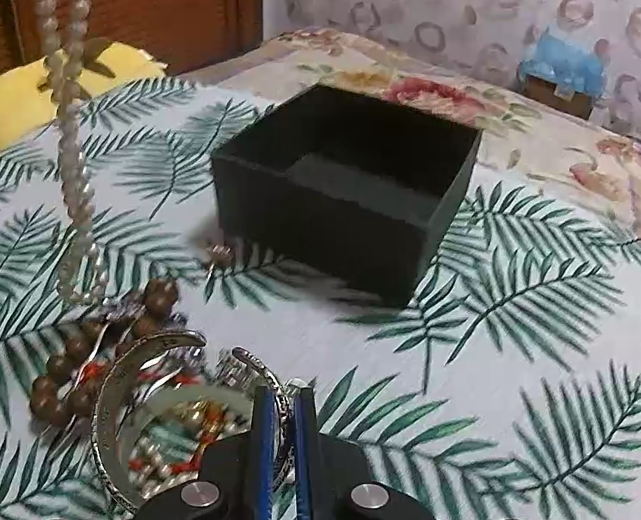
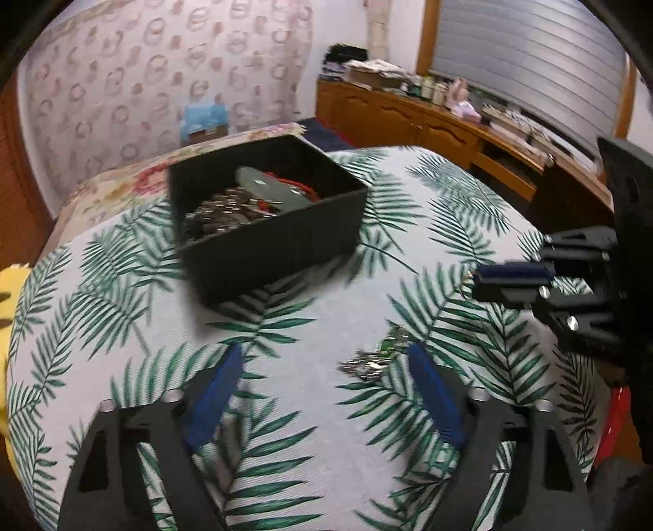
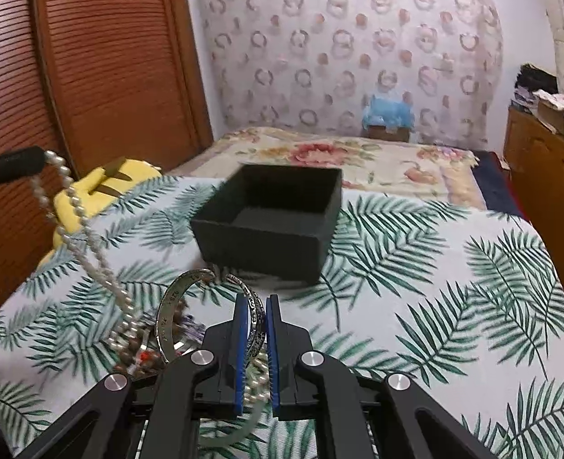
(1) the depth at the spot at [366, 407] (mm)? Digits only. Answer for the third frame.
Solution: 67
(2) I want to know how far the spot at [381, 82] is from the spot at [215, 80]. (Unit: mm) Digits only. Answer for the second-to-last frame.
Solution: 1204
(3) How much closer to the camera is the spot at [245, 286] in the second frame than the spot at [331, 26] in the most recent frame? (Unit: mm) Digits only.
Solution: 1437
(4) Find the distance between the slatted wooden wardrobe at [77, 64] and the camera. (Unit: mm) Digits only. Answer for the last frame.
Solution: 655
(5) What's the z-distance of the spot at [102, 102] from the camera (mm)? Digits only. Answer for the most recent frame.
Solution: 815
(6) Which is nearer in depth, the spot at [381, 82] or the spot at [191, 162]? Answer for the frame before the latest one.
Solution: spot at [191, 162]
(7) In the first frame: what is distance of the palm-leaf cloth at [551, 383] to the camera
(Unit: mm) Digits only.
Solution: 218
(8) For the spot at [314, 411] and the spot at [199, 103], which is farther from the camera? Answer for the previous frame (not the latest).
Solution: spot at [199, 103]
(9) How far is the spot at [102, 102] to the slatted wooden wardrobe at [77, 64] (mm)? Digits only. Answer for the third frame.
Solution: 195
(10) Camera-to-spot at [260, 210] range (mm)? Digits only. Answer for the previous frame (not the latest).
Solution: 198
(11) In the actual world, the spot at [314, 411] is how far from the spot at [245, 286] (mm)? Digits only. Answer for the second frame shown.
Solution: 90
